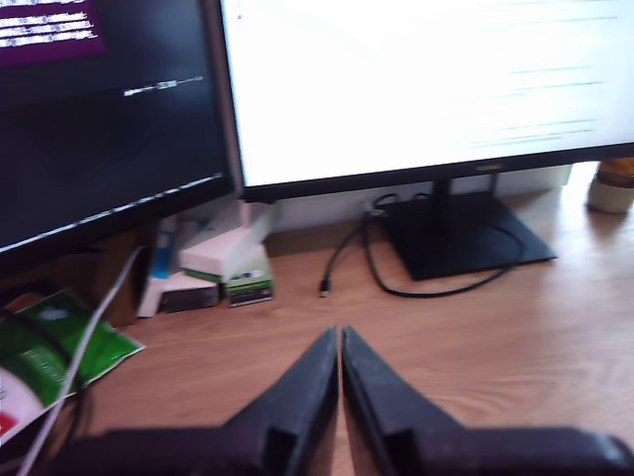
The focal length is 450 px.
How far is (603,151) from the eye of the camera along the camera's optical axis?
0.514 m

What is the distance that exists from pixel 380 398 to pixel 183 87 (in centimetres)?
36.1

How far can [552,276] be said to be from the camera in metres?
0.513

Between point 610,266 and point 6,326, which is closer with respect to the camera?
point 6,326

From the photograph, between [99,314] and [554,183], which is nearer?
[99,314]

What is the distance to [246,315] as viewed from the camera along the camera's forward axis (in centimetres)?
47.2

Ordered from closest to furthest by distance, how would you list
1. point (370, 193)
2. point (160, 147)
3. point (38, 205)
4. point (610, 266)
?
point (38, 205), point (160, 147), point (610, 266), point (370, 193)

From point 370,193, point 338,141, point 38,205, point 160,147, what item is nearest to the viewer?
point 38,205

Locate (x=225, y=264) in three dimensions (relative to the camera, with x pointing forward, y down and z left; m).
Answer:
(0.456, 0.021, 0.100)

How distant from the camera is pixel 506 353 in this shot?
16.51 inches

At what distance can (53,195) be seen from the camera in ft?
1.111

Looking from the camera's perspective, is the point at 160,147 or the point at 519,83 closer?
the point at 160,147

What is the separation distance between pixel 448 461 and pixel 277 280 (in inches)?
18.72

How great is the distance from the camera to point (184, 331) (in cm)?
45.3

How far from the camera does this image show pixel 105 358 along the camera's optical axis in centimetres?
41.3

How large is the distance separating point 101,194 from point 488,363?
365 mm

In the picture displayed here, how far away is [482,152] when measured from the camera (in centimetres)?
48.4

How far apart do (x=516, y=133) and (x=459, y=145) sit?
6.5cm

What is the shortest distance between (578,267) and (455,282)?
0.489 feet

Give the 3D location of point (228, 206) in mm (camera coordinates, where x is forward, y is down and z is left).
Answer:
(540, -44, 115)

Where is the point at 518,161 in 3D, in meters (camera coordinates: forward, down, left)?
(0.497, -0.091, -0.215)

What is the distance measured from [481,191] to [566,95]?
0.213 meters

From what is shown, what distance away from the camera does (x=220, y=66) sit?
1.311ft
